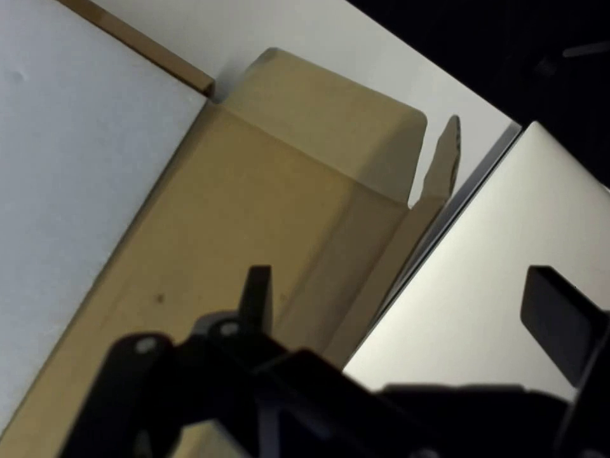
I'm trying to figure out how much farther back the silver slab @ <457, 287> is than the surface at <11, 437>. Any idea?
A) 6 centimetres B) 8 centimetres
A)
i need the depth for the surface at <108, 301>
A) 84 centimetres B) 36 centimetres C) 55 centimetres D) 24 centimetres
D)
Judging from the image, how far is the silver slab @ <457, 287> from the surface at <386, 151>?
A) 31 centimetres B) 13 centimetres C) 9 centimetres D) 20 centimetres
B)
